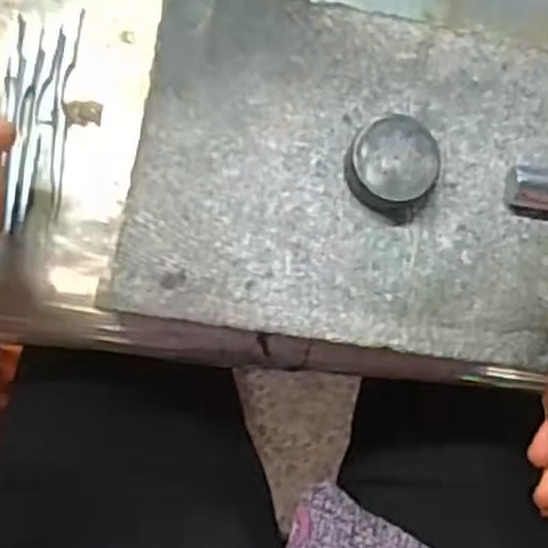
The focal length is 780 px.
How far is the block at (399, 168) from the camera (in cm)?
33.7
